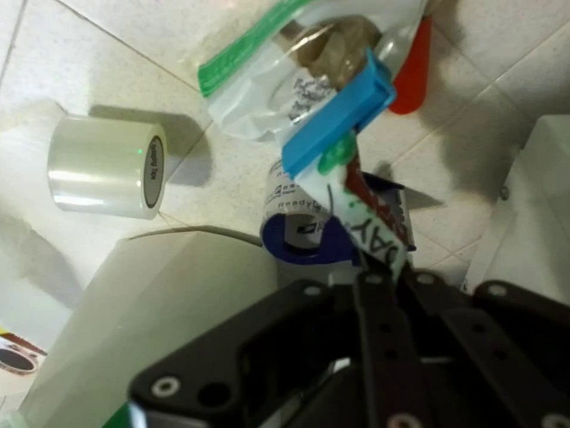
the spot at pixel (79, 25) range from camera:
233 mm
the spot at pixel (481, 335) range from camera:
94 mm
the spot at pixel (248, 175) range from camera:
301 mm
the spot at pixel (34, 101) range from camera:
269 mm
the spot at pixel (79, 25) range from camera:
233 mm
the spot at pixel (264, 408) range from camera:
103 mm
